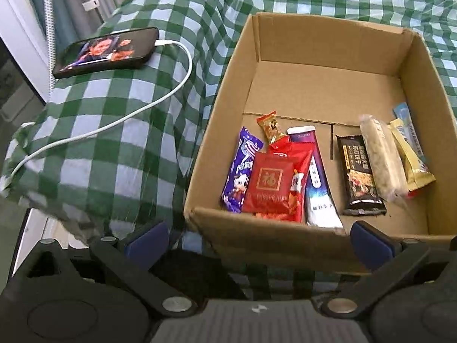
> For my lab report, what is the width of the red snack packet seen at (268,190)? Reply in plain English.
Probably around 4.9 centimeters.
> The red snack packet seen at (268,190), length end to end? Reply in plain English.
I make the red snack packet seen at (268,190) about 7.3 centimeters.
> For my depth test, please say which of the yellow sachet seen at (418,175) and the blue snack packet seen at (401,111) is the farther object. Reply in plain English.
It would be the blue snack packet.
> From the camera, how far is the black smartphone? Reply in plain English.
Maybe 31.9 centimeters.
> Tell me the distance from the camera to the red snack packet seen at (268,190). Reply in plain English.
Looks like 32.3 centimeters.
